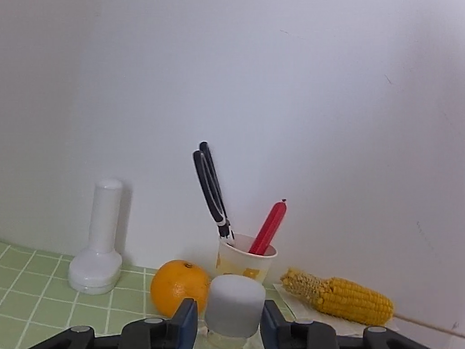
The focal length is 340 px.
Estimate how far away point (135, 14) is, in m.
0.317
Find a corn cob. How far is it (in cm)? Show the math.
Pixel: (340, 297)
Edge pixels: (331, 314), (342, 278)
Apparent size = sqrt((342 - 331)^2 + (314 - 278)^2) = 38 px
Actual size: about 5.3 cm
Depth = focal length * actual size / apparent size = 340 * 5.3 / 38 = 47.4 cm
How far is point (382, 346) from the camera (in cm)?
8.1
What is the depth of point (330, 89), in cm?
38.7
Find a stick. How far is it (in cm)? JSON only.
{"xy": [442, 329], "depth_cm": 58.2}
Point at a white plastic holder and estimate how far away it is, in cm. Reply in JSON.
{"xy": [94, 271], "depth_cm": 36.5}
